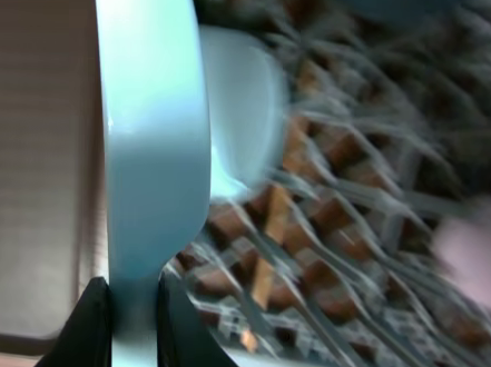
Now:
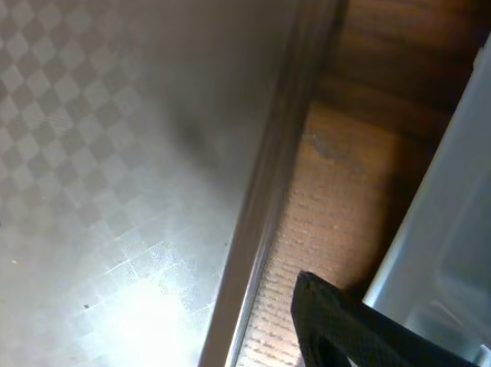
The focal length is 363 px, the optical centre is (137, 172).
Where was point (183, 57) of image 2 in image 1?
[43, 28]
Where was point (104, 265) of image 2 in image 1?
[17, 153]
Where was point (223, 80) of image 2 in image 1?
[66, 38]
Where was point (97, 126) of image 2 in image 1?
[0, 72]
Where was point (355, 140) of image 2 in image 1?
hidden
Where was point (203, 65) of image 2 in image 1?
[54, 31]
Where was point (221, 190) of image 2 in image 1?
[74, 96]
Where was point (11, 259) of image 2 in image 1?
out of view
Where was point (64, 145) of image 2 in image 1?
out of view
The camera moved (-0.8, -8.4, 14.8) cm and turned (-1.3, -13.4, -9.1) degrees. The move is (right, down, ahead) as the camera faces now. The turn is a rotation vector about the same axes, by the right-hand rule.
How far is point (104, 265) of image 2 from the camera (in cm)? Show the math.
Same point in image 1: (17, 153)
Lens distortion: small
With the camera's turn undone = (17, 153) rotated by (1.3, 13.4, 9.1) degrees = (110, 134)
Parallax in y = 134 - 265 = -131 px
Pixels from centre = 134 - 172 = -38 px
Depth = (focal length · move down - pixels from centre · move ahead) / parallax = (363 · (-8.4) - (-38) · 14.8) / (-131) = (-3049.2 - (-562.4)) / (-131) = -2486.8 / (-131) = 19.0 cm
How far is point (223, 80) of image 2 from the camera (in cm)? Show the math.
Same point in image 1: (66, 38)
Lens distortion: small
With the camera's turn undone = (66, 38) rotated by (1.3, 13.4, 9.1) degrees = (174, 27)
Parallax in y = 27 - 80 = -53 px
Pixels from centre = 27 - 172 = -145 px
Depth = (focal length · move down - pixels from centre · move ahead) / parallax = (363 · (-8.4) - (-145) · 14.8) / (-53) = (-3049.2 - (-2146)) / (-53) = -903.2 / (-53) = 17.0 cm
